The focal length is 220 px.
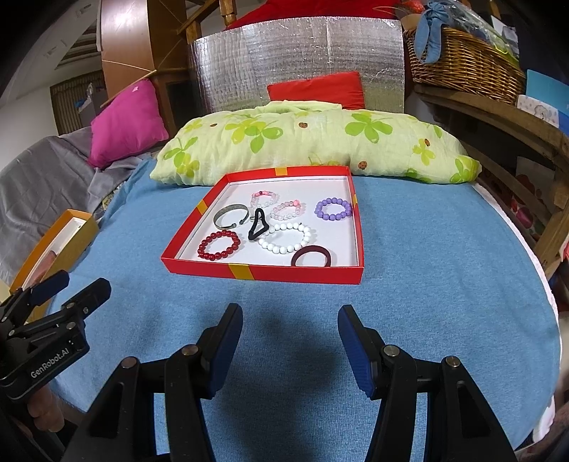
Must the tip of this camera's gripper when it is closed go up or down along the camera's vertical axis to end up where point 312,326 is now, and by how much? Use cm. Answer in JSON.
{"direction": "down", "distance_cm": 4.0}

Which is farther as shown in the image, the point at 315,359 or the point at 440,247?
the point at 440,247

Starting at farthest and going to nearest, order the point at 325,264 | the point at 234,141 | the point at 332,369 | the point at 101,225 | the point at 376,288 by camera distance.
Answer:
1. the point at 101,225
2. the point at 234,141
3. the point at 325,264
4. the point at 376,288
5. the point at 332,369

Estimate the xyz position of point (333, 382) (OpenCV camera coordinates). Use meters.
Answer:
(0.040, 0.118, 0.166)

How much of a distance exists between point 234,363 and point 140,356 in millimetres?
127

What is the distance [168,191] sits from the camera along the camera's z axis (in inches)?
20.63

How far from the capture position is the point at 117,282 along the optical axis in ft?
0.942

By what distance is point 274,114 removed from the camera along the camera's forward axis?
45.6 centimetres

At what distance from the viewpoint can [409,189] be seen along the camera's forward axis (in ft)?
1.248

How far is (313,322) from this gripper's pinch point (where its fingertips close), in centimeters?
9.5

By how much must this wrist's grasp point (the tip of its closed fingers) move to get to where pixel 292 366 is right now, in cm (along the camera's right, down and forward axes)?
(0.2, 7.1, 5.4)

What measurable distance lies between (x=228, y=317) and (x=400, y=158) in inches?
17.13

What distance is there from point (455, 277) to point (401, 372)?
240mm

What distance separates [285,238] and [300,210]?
0.229ft

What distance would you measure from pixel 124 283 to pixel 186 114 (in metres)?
0.975

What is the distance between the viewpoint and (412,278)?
23.4 cm

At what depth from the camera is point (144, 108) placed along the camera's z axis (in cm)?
59.4

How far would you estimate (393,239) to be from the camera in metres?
0.286

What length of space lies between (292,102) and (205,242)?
0.697 meters

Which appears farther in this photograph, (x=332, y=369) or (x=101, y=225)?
(x=101, y=225)

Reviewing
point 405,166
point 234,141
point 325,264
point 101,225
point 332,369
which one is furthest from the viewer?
point 101,225

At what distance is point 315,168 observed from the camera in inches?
16.37

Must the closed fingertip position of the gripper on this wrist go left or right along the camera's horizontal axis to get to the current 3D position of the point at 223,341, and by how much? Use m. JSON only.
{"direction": "left", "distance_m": 0.028}

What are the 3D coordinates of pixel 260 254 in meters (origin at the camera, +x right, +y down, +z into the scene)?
(-0.038, 0.005, 0.289)

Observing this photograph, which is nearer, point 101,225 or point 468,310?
point 468,310

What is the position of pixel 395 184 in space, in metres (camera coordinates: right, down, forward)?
(0.219, -0.136, 0.397)

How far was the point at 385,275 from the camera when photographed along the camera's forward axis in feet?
0.798
